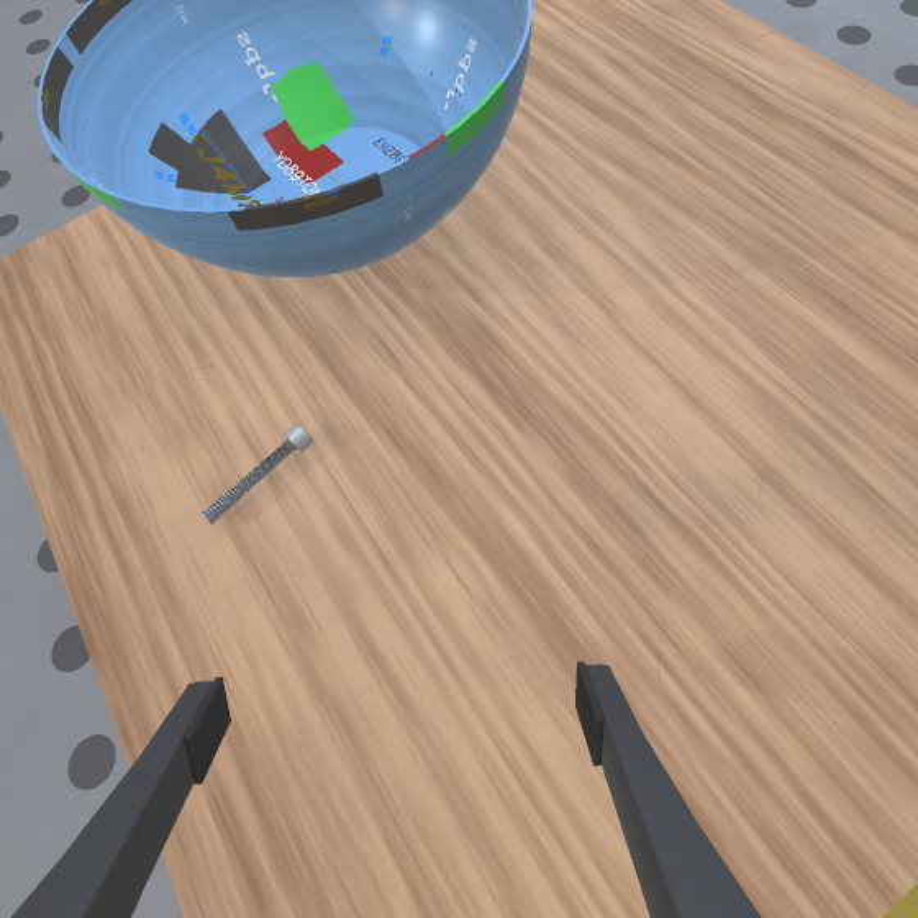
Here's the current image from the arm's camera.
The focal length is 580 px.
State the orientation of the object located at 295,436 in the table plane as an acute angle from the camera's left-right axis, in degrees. 45°.
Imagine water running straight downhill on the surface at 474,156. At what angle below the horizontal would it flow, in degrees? 76°.
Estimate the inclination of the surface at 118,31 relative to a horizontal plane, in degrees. 79°.
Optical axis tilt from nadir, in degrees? 25°.
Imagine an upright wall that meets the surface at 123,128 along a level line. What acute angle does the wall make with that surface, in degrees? 26°.
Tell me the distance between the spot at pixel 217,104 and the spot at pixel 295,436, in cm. 14.4 cm.
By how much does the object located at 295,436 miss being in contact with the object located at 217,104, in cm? 4.4 cm.
